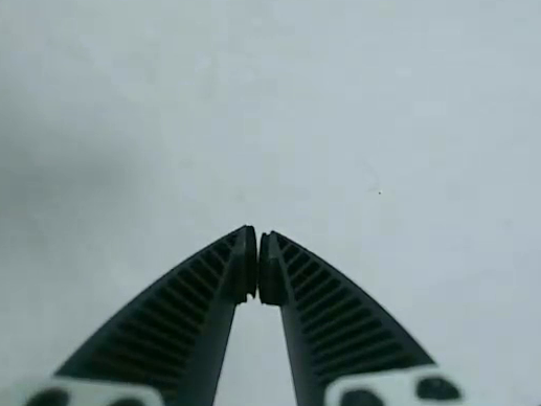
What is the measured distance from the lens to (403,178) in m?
0.208

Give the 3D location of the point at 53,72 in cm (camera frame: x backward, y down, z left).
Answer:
(-18.1, -5.0, 8.2)

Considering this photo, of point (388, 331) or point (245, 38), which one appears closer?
point (388, 331)

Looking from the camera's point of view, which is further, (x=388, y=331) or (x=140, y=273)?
(x=140, y=273)

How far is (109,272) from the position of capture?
201mm

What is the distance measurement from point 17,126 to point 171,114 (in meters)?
0.058

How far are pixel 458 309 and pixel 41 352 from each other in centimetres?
18.8

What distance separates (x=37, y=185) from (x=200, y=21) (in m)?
0.091

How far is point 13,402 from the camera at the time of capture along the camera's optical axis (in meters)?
0.075

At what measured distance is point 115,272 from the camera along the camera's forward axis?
20.1 cm

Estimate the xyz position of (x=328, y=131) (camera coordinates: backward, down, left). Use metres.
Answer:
(-0.199, -0.031, -0.025)

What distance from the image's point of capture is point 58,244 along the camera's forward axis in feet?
0.642

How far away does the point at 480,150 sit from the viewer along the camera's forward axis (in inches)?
8.24

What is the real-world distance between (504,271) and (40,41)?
0.224 metres

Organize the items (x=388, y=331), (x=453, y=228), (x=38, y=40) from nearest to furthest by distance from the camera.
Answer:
(x=388, y=331) < (x=38, y=40) < (x=453, y=228)

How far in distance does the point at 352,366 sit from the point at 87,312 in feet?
0.491

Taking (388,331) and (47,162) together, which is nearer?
(388,331)

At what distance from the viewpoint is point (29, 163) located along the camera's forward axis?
188 millimetres

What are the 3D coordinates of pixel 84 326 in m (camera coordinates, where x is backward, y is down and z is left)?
(-0.205, 0.052, 0.078)

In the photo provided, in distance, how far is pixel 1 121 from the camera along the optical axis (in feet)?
0.600

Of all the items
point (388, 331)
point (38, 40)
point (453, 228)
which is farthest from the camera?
point (453, 228)

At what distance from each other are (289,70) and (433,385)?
5.60 inches

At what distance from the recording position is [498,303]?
0.228 meters
